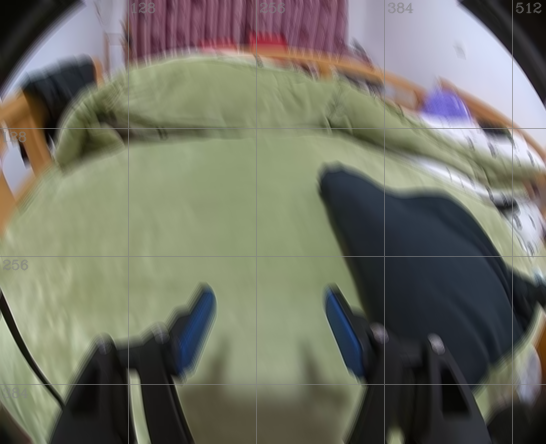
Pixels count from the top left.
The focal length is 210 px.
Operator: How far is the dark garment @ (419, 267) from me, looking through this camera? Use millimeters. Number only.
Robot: 166
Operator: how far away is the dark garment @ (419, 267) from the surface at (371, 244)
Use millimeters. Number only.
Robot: 62
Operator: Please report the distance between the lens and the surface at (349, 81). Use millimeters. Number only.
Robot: 1471
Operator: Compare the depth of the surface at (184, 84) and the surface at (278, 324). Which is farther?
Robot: surface at (184, 84)
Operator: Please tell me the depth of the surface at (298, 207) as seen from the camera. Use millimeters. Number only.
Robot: 307
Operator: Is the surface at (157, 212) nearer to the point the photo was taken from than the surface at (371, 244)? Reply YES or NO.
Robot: NO
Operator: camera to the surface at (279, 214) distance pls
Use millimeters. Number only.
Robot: 293
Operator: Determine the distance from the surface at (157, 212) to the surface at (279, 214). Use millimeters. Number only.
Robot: 186
